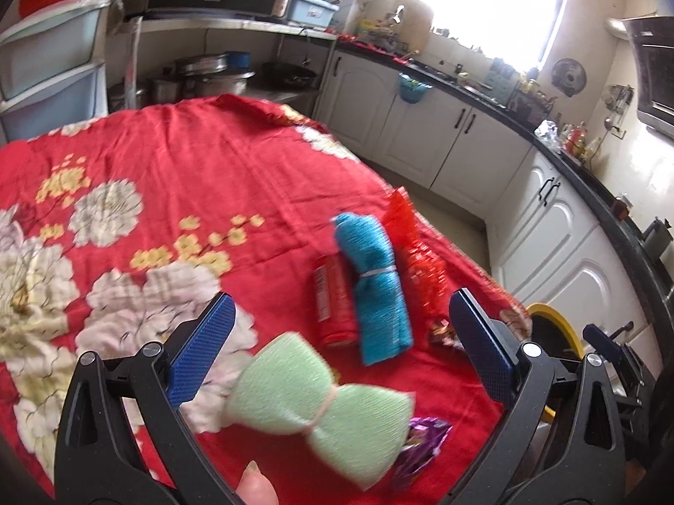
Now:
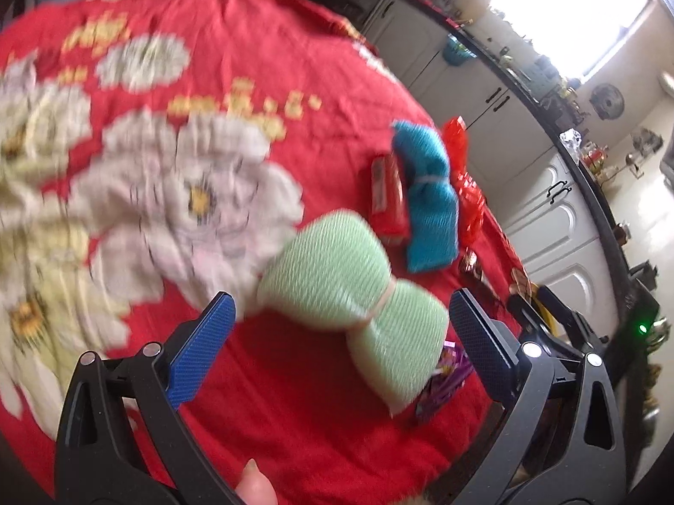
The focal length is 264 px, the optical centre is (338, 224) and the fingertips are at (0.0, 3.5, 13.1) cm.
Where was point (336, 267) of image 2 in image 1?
[278, 388]
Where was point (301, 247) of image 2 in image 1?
[248, 376]
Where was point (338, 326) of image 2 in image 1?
[289, 432]
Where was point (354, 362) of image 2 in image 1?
[316, 456]
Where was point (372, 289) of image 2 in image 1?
[312, 400]
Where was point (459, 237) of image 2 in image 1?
[413, 318]
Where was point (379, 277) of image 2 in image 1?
[319, 387]
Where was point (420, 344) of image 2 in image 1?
[372, 436]
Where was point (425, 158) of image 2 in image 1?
[362, 253]
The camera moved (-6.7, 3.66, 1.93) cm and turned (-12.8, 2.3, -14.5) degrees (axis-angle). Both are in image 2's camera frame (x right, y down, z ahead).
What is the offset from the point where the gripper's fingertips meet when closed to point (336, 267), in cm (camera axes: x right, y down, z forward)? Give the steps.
Same point in image 1: (278, 388)
Lens distortion: too large to triangulate
Depth by eye: about 14.3 cm
Right of the camera = (x - centre x) * depth / focal length = (336 - 338) * 14.3 / 264 = -0.1 cm
Down from the camera = (y - centre y) * depth / focal length = (267 - 224) * 14.3 / 264 = 2.3 cm
Offset = (right, down, depth) - fingertips = (-0.1, 2.3, 14.3) - (0.0, 3.5, 13.1) = (-0.1, -1.2, 1.2) cm
Is that point where the fingertips would close? maybe
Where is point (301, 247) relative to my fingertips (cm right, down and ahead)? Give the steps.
Same point in image 1: (248, 376)
Lens distortion: too large to triangulate
Depth by eye: about 14.5 cm
Right of the camera = (x - centre x) * depth / focal length = (301 - 338) * 14.5 / 264 = -2.0 cm
Down from the camera = (y - centre y) * depth / focal length = (247 - 224) * 14.5 / 264 = 1.3 cm
Offset = (right, down, depth) - fingertips = (-2.0, 1.3, 14.5) - (0.0, 3.5, 13.1) = (-2.0, -2.2, 1.4) cm
Is that point where the fingertips would close? no
